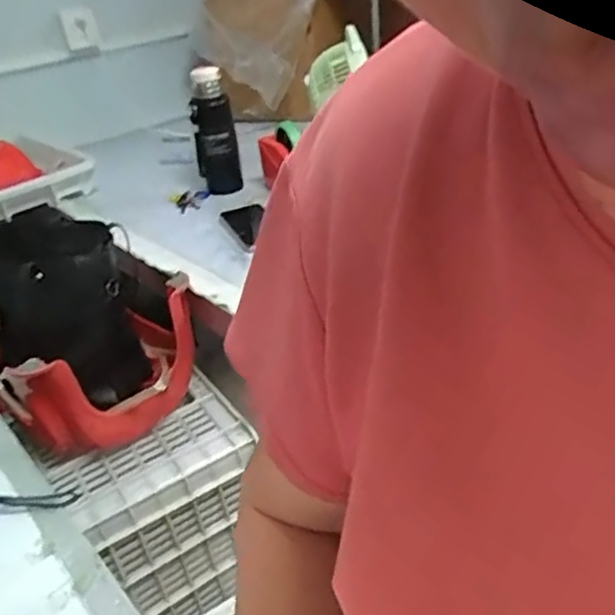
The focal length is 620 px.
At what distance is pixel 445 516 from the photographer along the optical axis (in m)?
0.183

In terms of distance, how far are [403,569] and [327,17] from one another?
61.48 inches

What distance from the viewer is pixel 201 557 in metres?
0.873

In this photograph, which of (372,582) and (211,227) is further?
(211,227)

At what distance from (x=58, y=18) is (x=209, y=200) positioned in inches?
26.00

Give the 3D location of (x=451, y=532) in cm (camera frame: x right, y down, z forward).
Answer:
(4.2, 6.6, 18.2)

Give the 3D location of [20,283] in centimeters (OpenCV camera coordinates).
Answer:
(-35.3, -3.0, 76.9)

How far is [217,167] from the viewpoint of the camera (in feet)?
3.893

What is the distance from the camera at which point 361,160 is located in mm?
215

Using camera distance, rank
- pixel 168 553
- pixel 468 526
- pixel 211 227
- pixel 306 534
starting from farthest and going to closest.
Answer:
1. pixel 211 227
2. pixel 168 553
3. pixel 306 534
4. pixel 468 526

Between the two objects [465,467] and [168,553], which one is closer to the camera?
[465,467]

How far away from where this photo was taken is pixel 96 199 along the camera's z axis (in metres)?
1.268

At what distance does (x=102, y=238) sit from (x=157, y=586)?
48.1 centimetres

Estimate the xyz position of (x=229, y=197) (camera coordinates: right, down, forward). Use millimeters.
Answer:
(-153, -215, 1223)

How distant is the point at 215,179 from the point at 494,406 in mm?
1086

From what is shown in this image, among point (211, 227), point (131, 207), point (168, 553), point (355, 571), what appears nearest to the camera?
point (355, 571)

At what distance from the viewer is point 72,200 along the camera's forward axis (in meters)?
1.237

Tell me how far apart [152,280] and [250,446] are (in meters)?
0.329

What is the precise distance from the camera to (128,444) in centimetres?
86.0

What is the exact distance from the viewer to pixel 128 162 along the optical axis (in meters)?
1.417

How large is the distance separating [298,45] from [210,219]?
0.621 meters

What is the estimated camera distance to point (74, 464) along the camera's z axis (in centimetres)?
85.0
